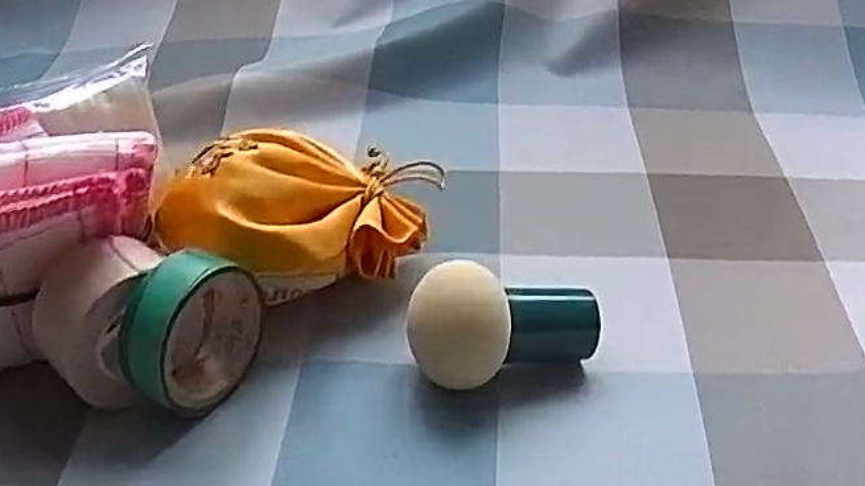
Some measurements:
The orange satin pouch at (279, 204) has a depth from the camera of 317 mm.
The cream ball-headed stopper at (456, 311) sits 286 mm from the camera.
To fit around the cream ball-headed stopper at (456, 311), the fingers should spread 31 mm.
